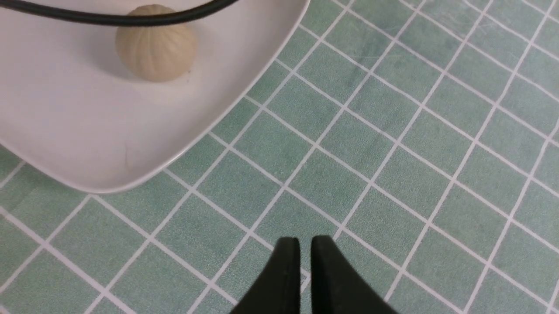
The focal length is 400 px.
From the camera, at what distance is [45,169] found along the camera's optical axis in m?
0.236

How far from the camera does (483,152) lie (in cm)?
30.5

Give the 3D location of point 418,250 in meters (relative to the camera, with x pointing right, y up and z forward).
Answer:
(0.089, -0.059, 0.272)

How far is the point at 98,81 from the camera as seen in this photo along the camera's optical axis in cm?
28.3

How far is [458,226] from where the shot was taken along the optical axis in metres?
0.281

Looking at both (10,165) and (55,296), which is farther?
(10,165)

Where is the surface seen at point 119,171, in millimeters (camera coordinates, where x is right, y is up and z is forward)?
(-110, -4, 258)

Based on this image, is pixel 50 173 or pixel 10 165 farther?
pixel 10 165

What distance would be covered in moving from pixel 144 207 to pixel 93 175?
0.038 metres

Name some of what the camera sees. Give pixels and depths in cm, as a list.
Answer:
- plate (87, 131): 26.9 cm

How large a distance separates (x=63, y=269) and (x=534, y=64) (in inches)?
15.45

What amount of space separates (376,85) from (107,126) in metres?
0.203

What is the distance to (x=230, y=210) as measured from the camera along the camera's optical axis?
0.267 m

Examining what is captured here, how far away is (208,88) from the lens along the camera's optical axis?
0.291 meters

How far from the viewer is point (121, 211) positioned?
259mm

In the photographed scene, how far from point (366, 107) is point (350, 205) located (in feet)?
0.266

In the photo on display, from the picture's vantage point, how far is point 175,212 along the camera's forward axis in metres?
0.263

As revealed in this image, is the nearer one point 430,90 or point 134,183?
point 134,183
